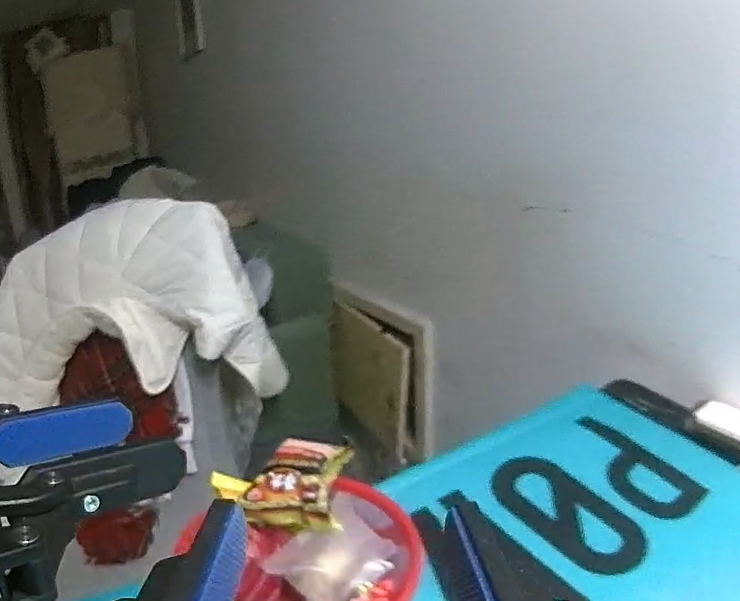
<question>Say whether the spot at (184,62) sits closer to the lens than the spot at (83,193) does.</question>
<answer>Yes.</answer>
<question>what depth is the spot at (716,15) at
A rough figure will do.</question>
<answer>16 inches.</answer>
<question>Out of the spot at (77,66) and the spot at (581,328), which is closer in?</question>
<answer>The spot at (581,328).</answer>
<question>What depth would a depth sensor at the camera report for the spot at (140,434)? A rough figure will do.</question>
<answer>29 inches.</answer>
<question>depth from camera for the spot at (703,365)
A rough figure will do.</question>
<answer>22 inches.</answer>
